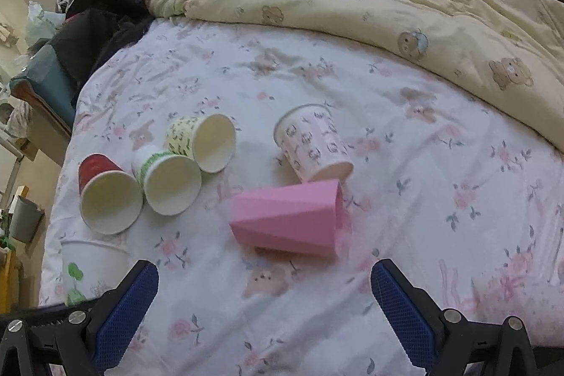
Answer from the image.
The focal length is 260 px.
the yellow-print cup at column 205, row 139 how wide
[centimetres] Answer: Something like 6.1 cm.
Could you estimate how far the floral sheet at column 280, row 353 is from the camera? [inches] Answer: Depth: 7.1 in.
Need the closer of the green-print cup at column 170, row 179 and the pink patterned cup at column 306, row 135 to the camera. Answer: The pink patterned cup is closest.
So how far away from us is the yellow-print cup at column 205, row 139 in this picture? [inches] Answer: It's roughly 11.4 in from the lens.
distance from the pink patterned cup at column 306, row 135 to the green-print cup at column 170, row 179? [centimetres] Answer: Roughly 15.5 cm.
